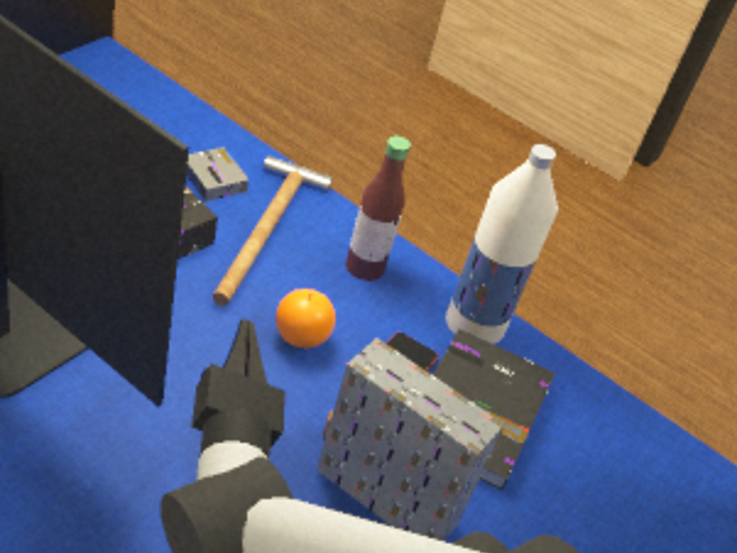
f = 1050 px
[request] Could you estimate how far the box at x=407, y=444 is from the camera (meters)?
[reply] 1.16 meters
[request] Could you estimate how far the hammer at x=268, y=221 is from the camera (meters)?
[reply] 1.57 meters
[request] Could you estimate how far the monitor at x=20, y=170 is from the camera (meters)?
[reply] 1.13 meters
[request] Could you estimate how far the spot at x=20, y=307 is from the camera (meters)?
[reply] 1.37 meters
